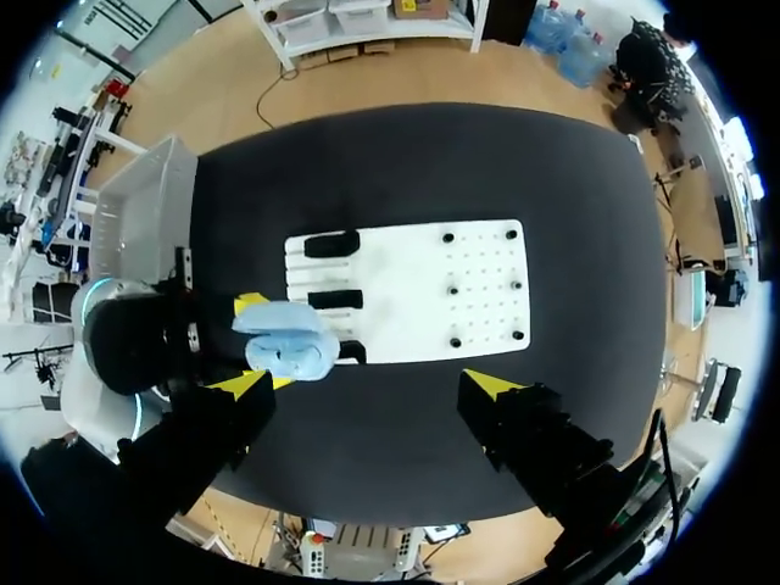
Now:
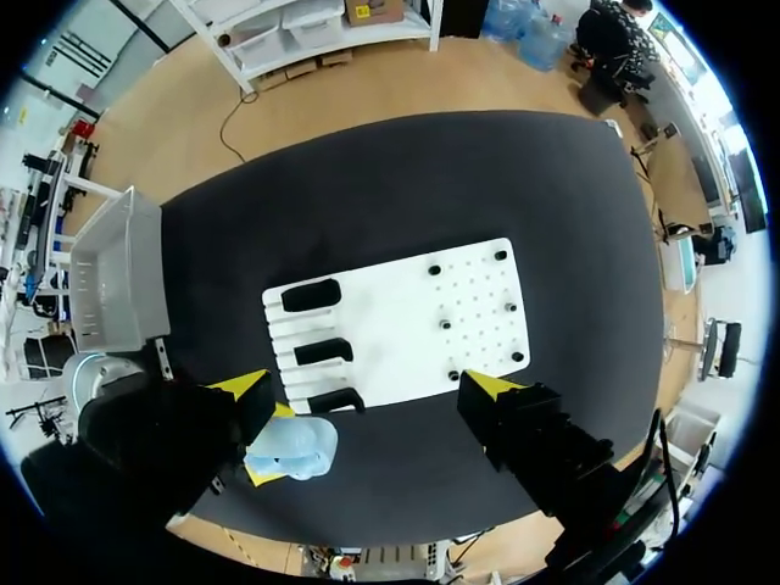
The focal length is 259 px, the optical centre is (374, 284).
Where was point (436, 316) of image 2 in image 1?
[445, 282]
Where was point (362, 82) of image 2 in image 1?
[401, 72]
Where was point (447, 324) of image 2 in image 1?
[455, 291]
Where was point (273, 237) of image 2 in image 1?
[303, 192]
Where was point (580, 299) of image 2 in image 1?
[585, 292]
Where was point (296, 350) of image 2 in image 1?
[310, 295]
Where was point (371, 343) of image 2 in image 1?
[381, 297]
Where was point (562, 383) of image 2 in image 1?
[559, 373]
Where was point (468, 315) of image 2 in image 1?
[475, 286]
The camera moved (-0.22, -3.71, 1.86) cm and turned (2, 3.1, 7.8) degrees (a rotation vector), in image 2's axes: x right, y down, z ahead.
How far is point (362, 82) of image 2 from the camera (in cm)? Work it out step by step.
Same point in image 1: (401, 72)
Lens distortion: too large to triangulate
Estimated depth: about 106.4 cm
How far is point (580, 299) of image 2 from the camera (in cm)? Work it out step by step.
Same point in image 1: (585, 292)
Lens distortion: too large to triangulate
Estimated depth: about 26.3 cm
